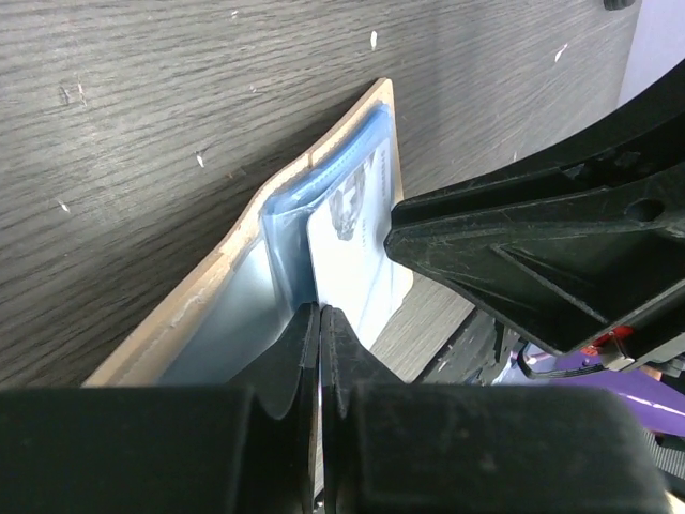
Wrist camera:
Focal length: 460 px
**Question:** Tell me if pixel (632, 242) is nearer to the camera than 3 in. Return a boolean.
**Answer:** false

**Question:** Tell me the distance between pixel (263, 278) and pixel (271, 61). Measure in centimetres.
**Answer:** 6.0 cm

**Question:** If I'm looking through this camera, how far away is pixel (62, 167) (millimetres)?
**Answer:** 91 mm

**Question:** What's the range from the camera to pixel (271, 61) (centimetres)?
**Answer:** 12.6 cm

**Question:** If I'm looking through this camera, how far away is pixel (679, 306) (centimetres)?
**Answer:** 15.8 cm

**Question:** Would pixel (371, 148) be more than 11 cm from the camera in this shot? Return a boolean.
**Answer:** true

